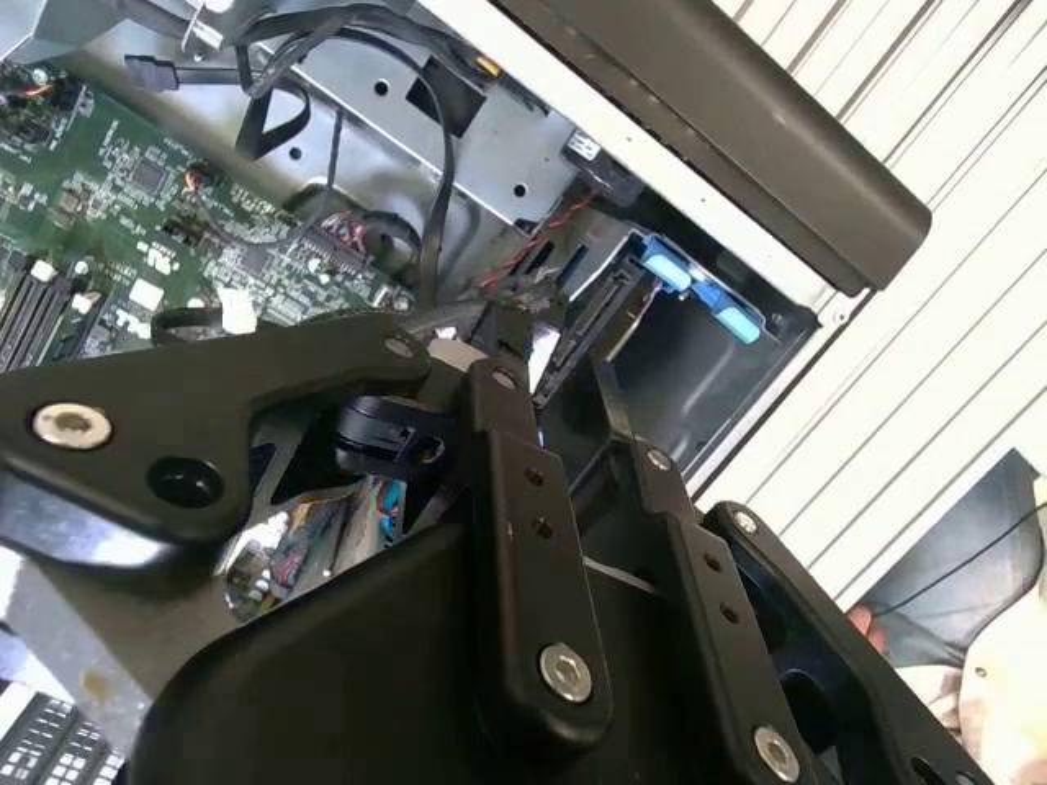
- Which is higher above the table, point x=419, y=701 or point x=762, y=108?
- Point x=419, y=701.
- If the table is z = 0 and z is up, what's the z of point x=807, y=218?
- 16.6 cm.
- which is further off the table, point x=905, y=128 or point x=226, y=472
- Point x=226, y=472.
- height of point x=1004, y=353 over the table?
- 0.0 cm.
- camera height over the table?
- 34.7 cm.
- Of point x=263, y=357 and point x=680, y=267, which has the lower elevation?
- Point x=680, y=267.
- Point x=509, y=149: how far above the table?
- 9.2 cm.
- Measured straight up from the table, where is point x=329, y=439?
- 25.3 cm.
